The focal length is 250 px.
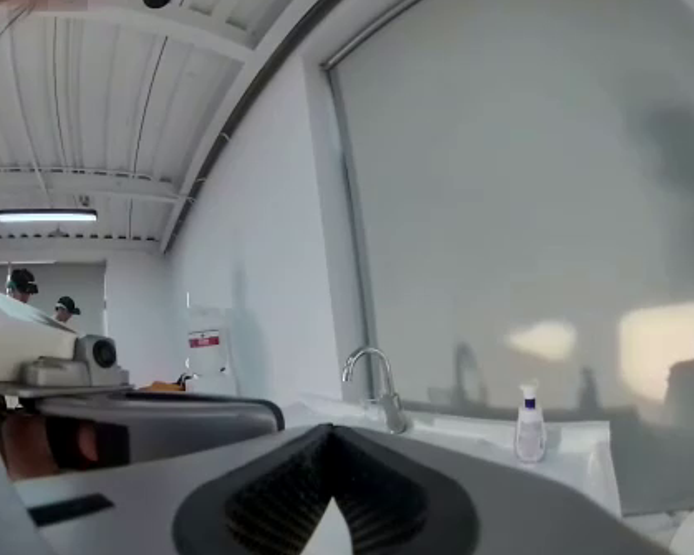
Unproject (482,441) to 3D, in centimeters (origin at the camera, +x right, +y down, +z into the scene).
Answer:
(30.7, 35.8, 44.6)

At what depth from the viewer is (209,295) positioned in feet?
5.86

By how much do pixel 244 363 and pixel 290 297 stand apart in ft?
2.06

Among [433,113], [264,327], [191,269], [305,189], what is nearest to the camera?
[433,113]

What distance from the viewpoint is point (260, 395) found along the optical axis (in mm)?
1181

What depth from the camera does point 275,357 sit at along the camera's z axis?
1.08 meters

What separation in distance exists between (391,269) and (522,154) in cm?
52.8

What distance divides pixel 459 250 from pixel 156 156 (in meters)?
2.44

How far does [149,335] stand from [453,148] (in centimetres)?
390.4

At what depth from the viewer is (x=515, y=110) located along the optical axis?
0.59m

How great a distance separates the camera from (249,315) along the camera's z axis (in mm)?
1276

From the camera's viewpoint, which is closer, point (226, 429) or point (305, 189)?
point (226, 429)

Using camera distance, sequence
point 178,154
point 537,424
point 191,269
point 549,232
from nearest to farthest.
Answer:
point 537,424 → point 549,232 → point 178,154 → point 191,269

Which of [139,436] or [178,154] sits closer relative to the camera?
[139,436]

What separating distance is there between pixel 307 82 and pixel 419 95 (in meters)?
0.58

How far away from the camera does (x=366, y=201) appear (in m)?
0.95

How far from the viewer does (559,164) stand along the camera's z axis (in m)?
0.52

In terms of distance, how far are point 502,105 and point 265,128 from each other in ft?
3.81

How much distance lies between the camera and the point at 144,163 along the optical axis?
1.79 metres

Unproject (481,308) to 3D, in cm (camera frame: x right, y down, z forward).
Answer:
(37.1, 8.1, 63.9)

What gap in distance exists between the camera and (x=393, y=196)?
2.853 ft

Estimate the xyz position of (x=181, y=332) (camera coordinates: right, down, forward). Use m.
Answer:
(-1.971, 0.611, 2.599)

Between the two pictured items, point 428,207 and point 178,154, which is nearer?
point 428,207
